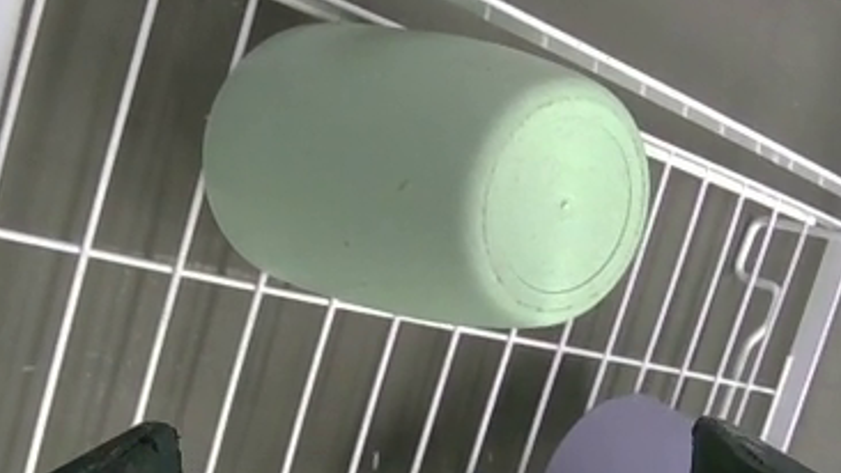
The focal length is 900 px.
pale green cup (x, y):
column 426, row 207
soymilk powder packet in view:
no
